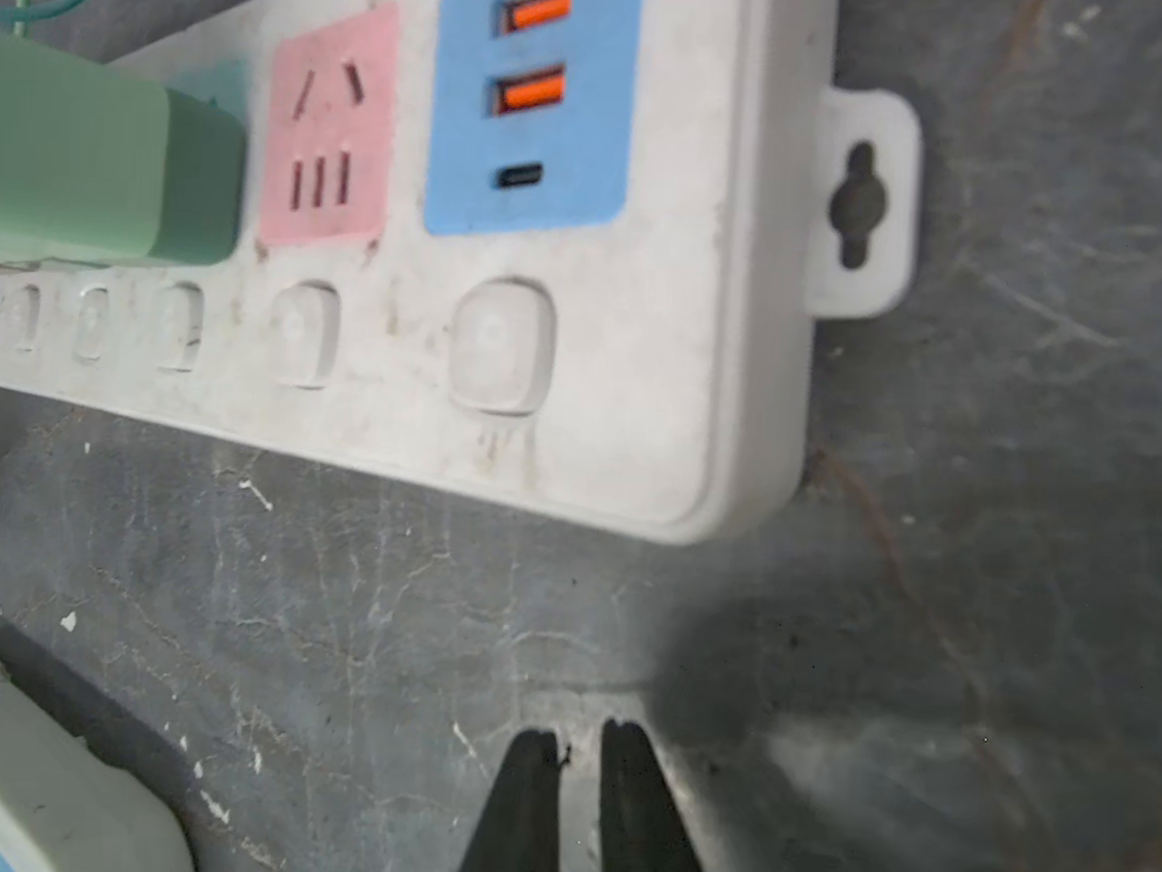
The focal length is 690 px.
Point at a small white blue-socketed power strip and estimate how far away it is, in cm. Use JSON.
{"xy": [44, 859], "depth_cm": 16.0}
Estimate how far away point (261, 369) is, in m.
0.118
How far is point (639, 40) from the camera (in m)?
0.078
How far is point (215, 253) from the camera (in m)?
0.123
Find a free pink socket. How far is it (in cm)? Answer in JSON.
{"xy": [332, 77], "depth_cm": 11.1}
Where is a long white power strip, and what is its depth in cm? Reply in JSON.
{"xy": [531, 279], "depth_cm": 8.5}
